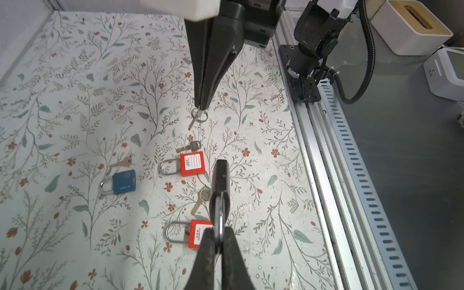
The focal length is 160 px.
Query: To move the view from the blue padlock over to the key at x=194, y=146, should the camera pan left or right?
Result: right
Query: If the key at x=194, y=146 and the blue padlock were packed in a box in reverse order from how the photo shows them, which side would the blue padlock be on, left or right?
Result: right
